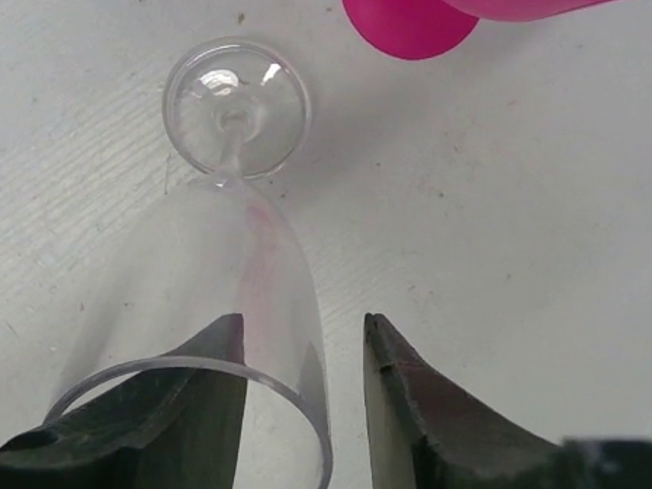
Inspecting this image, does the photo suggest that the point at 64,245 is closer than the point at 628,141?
Yes

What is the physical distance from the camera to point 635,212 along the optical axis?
0.342 metres

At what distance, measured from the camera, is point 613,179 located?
337 mm

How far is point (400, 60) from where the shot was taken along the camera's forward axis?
0.312 meters

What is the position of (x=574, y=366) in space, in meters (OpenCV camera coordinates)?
(0.140, 0.069, 0.354)

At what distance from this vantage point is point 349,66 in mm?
309

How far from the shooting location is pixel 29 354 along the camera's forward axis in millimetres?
313

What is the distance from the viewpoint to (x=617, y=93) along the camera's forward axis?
1.079 ft

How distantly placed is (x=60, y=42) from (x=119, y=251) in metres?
0.101

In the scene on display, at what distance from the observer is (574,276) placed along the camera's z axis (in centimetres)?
34.4

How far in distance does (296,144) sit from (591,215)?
16.4 cm

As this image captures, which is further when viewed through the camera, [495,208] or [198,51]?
[495,208]

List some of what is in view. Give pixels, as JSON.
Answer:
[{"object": "glass", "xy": [237, 244]}]

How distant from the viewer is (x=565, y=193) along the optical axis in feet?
1.099

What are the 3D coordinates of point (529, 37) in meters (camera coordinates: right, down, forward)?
(0.103, -0.105, 0.318)

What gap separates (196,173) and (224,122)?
0.028 m

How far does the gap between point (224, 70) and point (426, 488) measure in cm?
26.9
